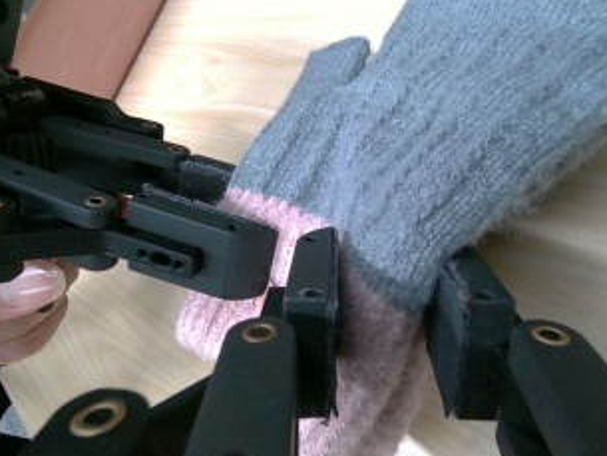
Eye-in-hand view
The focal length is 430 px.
depth order pixel (48, 387) vs pixel (227, 287) - farther: pixel (48, 387)
viewer distance to pixel (313, 359): 2.9 inches
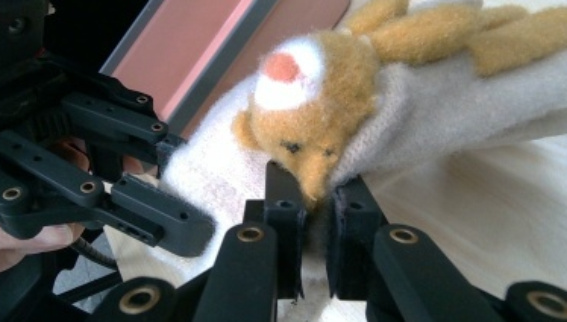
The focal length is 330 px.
depth order pixel (416, 70) vs pixel (152, 312) - farther: pixel (416, 70)
viewer distance to pixel (517, 260): 6.8 inches
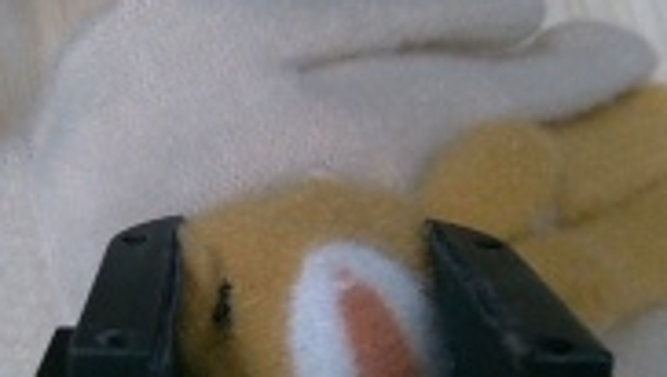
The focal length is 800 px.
depth order pixel (599, 104) vs pixel (328, 49) - farther: pixel (599, 104)
viewer distance to pixel (16, 56): 7.6 inches
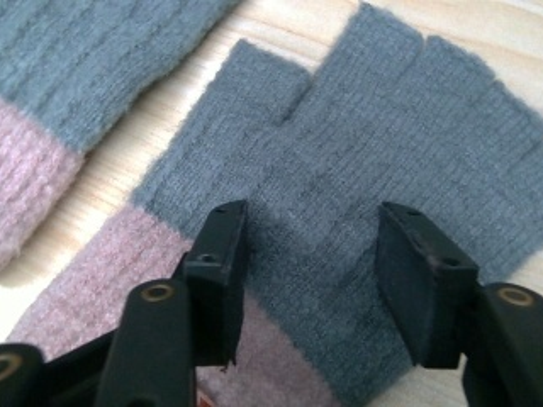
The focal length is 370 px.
viewer distance to pixel (100, 66): 4.6 inches
